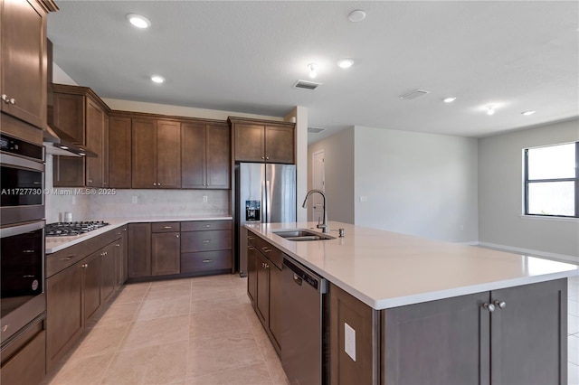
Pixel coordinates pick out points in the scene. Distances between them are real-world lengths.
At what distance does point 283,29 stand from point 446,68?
1.96 m

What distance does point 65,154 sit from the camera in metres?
2.77

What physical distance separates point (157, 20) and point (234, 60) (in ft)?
2.67

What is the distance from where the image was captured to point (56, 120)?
2840mm

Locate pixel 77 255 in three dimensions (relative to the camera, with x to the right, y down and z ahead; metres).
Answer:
(-1.64, 0.49, 2.05)

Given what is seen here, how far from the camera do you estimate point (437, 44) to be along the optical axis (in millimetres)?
2508

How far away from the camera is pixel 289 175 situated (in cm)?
424

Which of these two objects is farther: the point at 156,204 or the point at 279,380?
the point at 156,204

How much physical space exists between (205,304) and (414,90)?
3834 mm

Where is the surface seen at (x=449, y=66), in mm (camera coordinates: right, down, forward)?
(1781, -1407, 2947)

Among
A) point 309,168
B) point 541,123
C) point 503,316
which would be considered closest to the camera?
point 503,316

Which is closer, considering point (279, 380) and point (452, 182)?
point (279, 380)

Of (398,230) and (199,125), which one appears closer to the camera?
(199,125)

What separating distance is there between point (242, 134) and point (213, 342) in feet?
9.54

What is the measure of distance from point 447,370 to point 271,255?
4.19 ft

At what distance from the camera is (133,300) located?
121 inches

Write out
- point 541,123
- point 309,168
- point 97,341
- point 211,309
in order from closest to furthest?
point 97,341 < point 211,309 < point 541,123 < point 309,168

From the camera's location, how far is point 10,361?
130 centimetres

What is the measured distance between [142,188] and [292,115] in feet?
8.64

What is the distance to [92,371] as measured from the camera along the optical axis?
6.03 ft

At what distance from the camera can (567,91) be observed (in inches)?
144

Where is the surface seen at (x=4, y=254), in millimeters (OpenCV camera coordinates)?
(-1392, 302, 1289)

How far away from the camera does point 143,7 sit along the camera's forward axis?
6.61 ft
